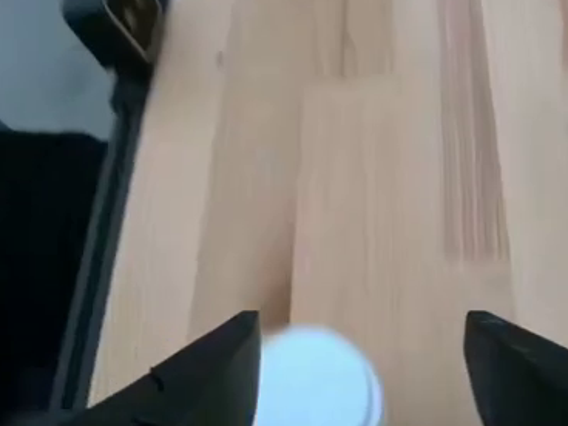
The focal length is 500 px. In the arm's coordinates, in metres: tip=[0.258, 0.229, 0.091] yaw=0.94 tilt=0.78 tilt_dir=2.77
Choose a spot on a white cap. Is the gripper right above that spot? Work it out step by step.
White cap: at (318, 411)
Going straight down, the gripper lands at: (399, 382)
Error right in the picture ≈ -0.018 m
Error up in the picture ≈ -0.014 m
Picture right, in the arm's axes = (cos(yaw), sin(yaw)) = (cos(0.94), sin(0.94)) = (0.590, 0.808)
Picture up, in the arm's axes = (-sin(yaw), cos(yaw)) = (-0.808, 0.590)
Move = error right × picture right + error up × picture up = -0.018 × (0.590, 0.808) + (-0.014) × (-0.808, 0.590) = (0.001, -0.023) m
Target = tip + move = (0.258, 0.229) + (0.001, -0.023) = (0.259, 0.206) m
Distance to move = √(0.001² + (-0.023)²) = 0.023 m
Lined up (within 0.02 m)? 0.023 ≥ 0.02, so no
